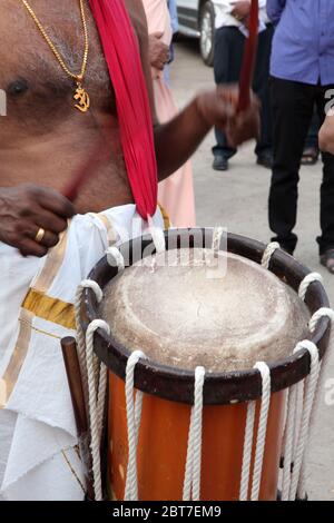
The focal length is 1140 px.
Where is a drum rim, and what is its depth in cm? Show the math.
Pixel: (213, 381)
Edges: (84, 329), (328, 327)
Span in the image = √((328 − 84)² + (329 − 327)²) = 244 px
Real span ≈ 31.2 cm
Depth = focal length × real span ÷ span in the image = 1140 × 31.2 ÷ 244 = 145.8 cm
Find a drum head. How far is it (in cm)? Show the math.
Pixel: (203, 312)
Edges: (105, 301), (307, 321)
Span in the image = √((307 − 105)² + (321 − 301)²) = 203 px
Real span ≈ 27.2 cm
Depth = focal length × real span ÷ span in the image = 1140 × 27.2 ÷ 203 = 152.7 cm
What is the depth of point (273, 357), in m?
1.472
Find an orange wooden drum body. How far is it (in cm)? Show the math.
Pixel: (180, 390)
Edges: (163, 499), (245, 238)
Span in the image = √((245 − 163)² + (499 − 238)²) = 274 px
Real span ≈ 36.3 cm
Depth = focal length × real span ÷ span in the image = 1140 × 36.3 ÷ 274 = 151.0 cm
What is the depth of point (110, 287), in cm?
159.1
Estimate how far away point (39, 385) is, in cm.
164.0
